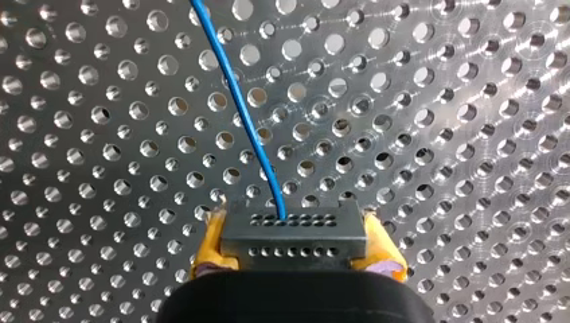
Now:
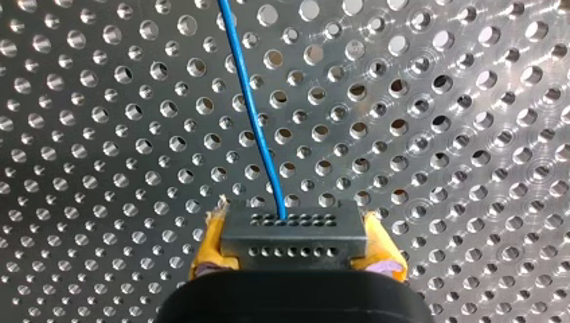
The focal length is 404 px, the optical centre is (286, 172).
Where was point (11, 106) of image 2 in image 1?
out of view
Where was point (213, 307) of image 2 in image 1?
on the gripper
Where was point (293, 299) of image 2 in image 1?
on the gripper
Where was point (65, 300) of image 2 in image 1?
out of view
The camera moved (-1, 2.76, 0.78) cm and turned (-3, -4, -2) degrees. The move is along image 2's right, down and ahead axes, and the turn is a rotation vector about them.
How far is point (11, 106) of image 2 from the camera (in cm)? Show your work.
In image 1: out of view, so can't triangulate
Estimated depth ≈ 23.1 cm
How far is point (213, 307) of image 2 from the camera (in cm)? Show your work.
In image 1: it moves with the camera, so can't triangulate
Estimated depth ≈ 7.7 cm
